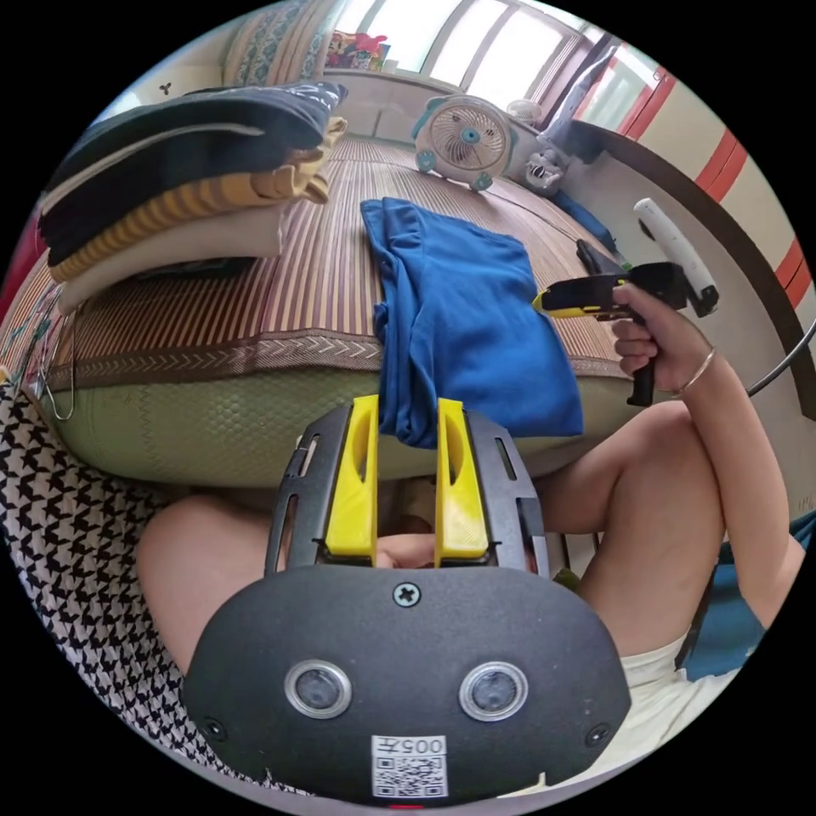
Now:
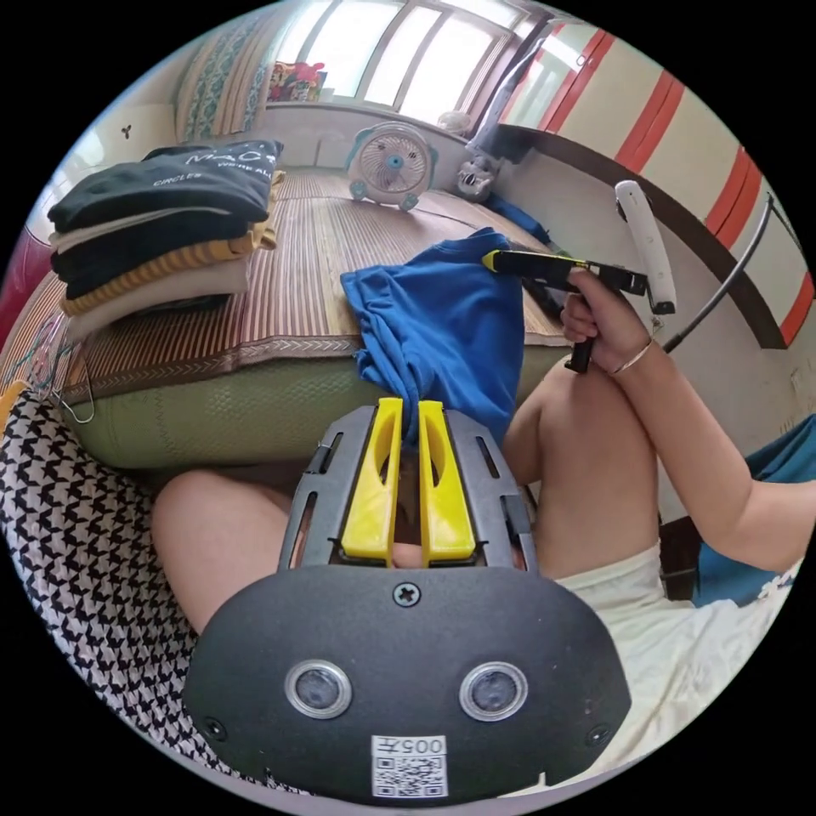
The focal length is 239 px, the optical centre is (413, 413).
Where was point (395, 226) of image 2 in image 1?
[468, 204]
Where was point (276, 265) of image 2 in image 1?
[324, 228]
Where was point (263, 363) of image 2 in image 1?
[292, 368]
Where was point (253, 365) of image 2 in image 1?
[276, 370]
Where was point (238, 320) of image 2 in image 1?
[262, 297]
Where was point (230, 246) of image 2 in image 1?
[255, 184]
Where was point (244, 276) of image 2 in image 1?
[276, 234]
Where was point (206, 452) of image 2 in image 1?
[207, 475]
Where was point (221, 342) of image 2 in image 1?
[234, 326]
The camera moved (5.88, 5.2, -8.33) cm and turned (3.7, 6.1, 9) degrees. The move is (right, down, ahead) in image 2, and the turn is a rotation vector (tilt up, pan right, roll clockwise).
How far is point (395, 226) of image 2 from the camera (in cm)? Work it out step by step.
Match in image 1: (468, 204)
Lens distortion: too large to triangulate
Depth by eye ≈ 55.7 cm
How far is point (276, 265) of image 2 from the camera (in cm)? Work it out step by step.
Match in image 1: (324, 228)
Lens distortion: too large to triangulate
Depth by eye ≈ 32.5 cm
